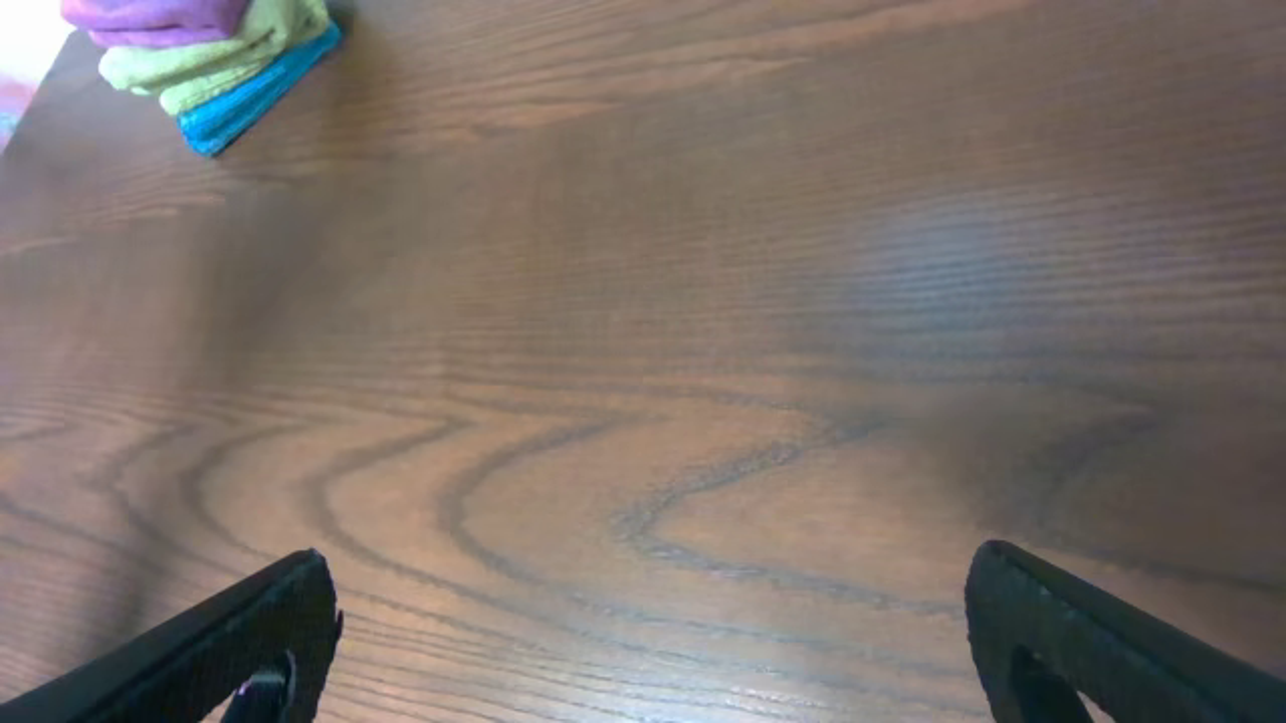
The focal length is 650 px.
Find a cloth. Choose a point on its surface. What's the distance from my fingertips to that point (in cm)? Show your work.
Where the fingertips would meet: at (635, 598), depth ≈ 9.5 cm
Cloth: at (216, 121), depth ≈ 50.5 cm
Ahead = object depth − fingertip depth = 50.5 − 9.5 = 41.0 cm
Right of the fingertips ≈ -33.0 cm
Down from the fingertips ≈ -22.1 cm
Total distance = √(ahead² + right² + down²) = √(41.0² + (-33.0)² + (-22.1)²) = 57.1 cm
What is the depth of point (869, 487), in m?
0.233
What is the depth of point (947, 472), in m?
0.224
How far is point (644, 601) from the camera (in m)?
0.252
